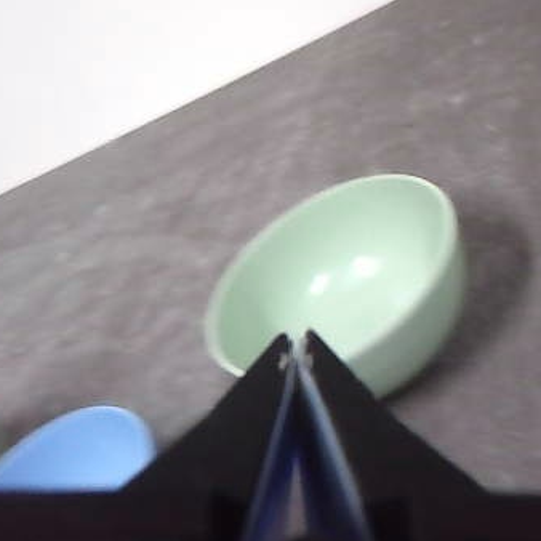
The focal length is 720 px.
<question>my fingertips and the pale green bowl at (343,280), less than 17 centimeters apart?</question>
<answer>No.</answer>
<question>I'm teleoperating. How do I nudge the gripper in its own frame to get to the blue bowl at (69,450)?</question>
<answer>11.8 centimeters to the left, 18.0 centimeters down, 19.1 centimeters forward.</answer>
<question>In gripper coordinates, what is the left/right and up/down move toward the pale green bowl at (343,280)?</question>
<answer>2.7 centimeters to the right, 11.3 centimeters down.</answer>
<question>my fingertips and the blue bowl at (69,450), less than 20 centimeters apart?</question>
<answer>No.</answer>
